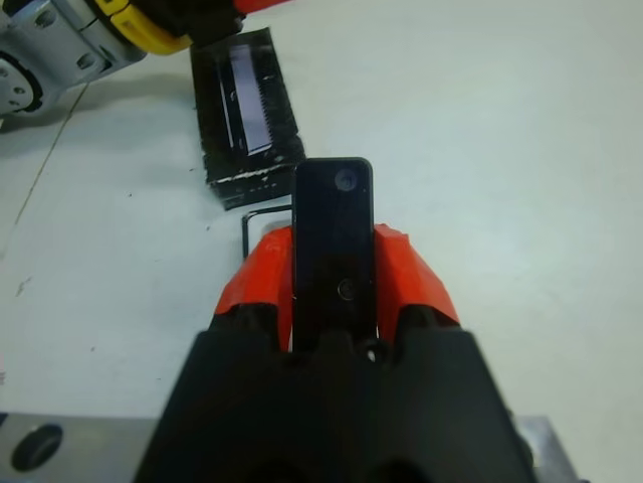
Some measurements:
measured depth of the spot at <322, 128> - 7.7 in
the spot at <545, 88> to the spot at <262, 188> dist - 7.9 in
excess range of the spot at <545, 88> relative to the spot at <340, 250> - 3.6 in
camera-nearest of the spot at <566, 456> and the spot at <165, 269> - the spot at <566, 456>
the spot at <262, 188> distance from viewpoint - 6.5 in
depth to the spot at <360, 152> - 7.4 in
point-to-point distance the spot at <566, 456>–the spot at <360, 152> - 7.2 in
